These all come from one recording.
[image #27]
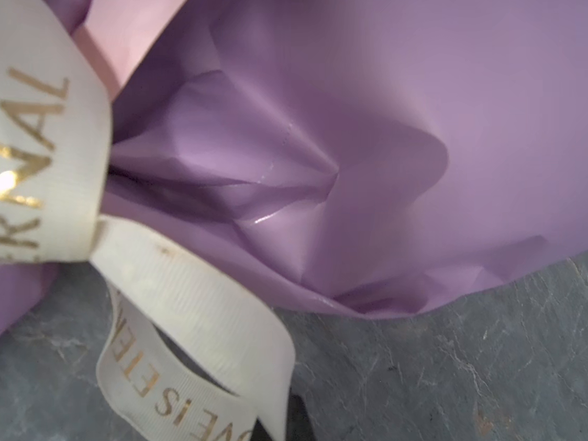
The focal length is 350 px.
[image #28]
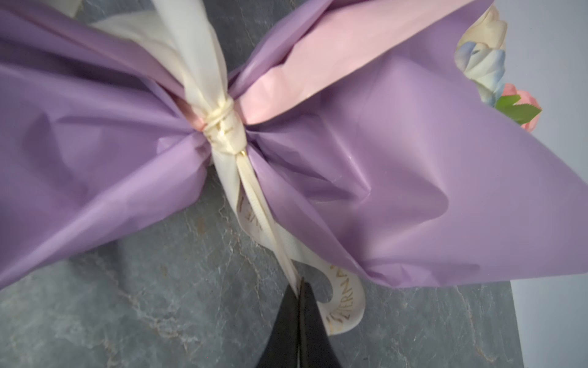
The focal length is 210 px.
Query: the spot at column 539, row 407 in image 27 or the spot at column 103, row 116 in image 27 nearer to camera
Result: The spot at column 103, row 116 in image 27
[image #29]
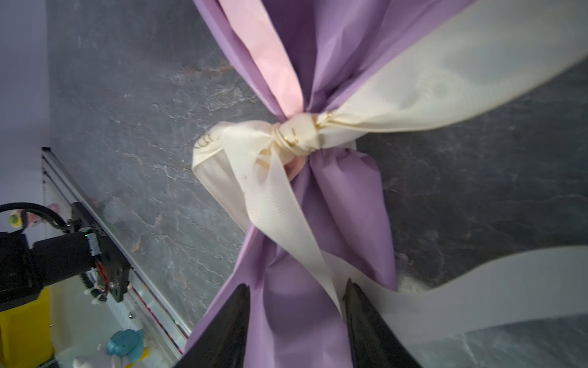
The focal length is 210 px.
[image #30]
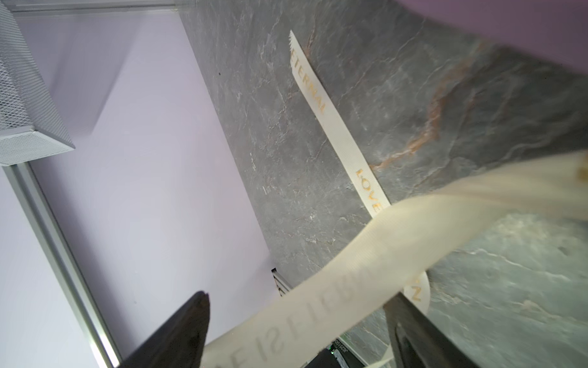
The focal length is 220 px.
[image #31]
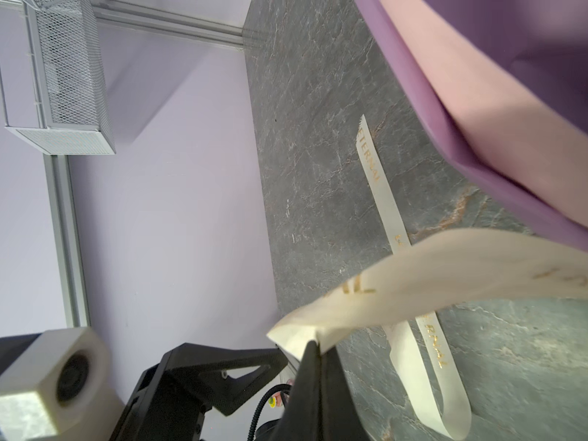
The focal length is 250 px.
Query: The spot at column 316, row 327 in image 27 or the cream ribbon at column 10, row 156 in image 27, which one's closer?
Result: The cream ribbon at column 10, row 156 in image 27
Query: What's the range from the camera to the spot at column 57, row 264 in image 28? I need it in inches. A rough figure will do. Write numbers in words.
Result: Four inches
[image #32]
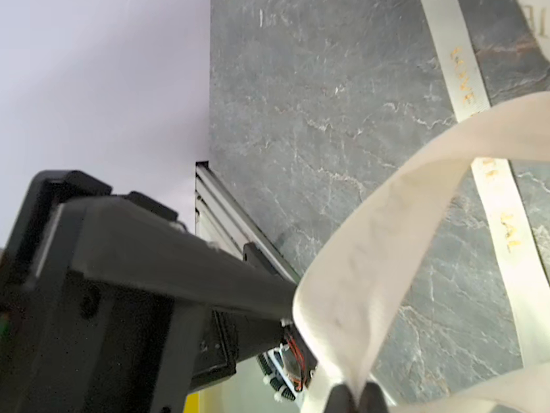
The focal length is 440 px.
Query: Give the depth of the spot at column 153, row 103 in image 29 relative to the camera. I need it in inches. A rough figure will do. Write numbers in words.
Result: Nine inches
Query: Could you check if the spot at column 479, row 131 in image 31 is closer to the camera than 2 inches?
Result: No
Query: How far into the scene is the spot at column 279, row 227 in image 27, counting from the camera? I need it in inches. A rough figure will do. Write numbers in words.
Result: Five inches
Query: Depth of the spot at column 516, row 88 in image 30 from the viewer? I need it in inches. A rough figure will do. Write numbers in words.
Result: Three inches
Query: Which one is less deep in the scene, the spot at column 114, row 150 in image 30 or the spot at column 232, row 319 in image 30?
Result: The spot at column 114, row 150 in image 30
